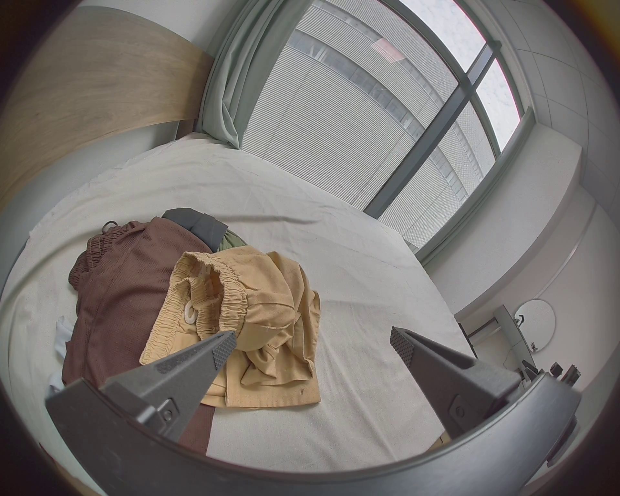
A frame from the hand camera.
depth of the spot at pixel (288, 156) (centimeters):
111
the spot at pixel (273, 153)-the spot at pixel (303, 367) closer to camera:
spot at pixel (303, 367)
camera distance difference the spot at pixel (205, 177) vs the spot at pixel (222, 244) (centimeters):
20
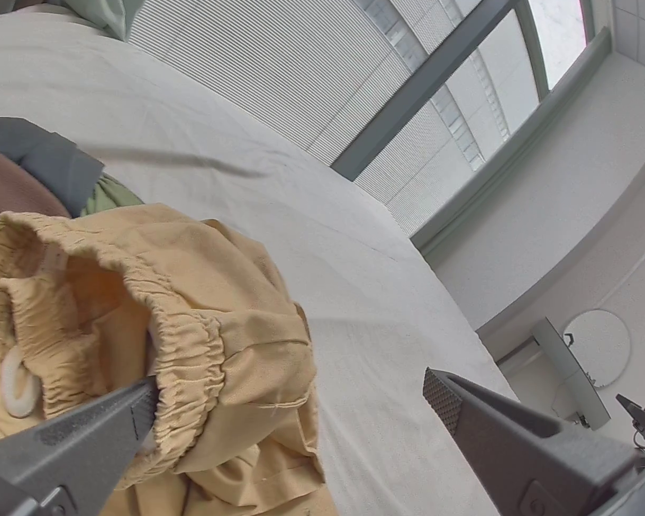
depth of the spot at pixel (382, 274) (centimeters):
73
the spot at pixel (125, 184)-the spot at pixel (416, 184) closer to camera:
spot at pixel (125, 184)
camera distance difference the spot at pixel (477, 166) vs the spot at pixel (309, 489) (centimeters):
177
